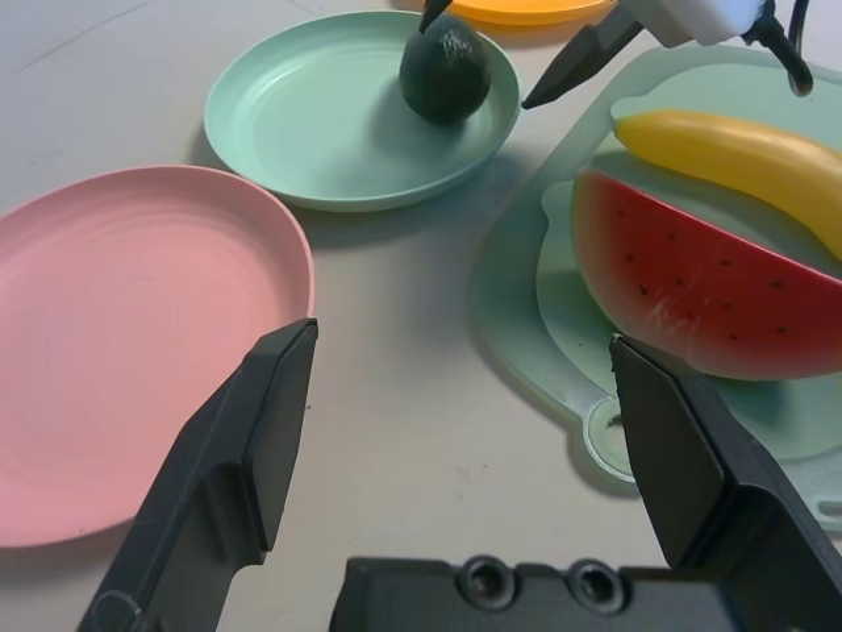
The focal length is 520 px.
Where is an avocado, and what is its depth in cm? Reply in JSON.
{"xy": [445, 74], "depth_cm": 31.9}
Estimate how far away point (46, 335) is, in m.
0.260
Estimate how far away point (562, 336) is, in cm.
24.5
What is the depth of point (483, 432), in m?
0.225
